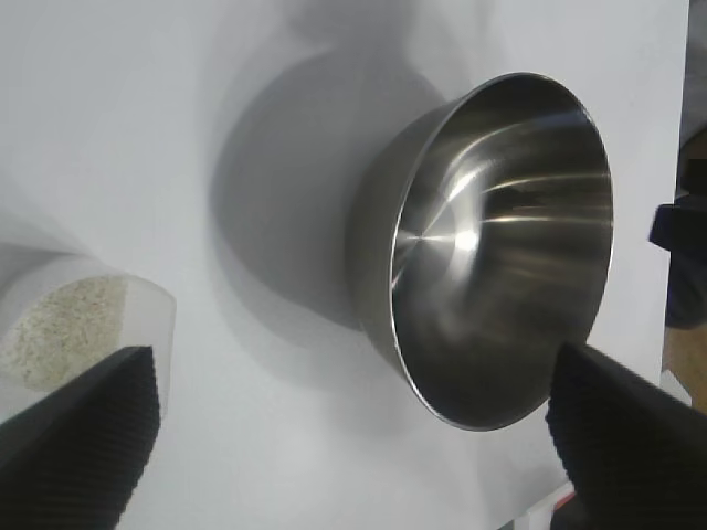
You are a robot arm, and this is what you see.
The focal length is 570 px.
Measure how far the cup at [83, 320] and pixel [418, 44] are from each other. (Unit: cm) Just the number.
28
Who is nearer to the camera, pixel [317, 116] or pixel [62, 262]?
pixel [62, 262]
Quick one: how much further out is pixel [418, 44] than the cup at [83, 320]? (Unit: cm) Just the number.
15
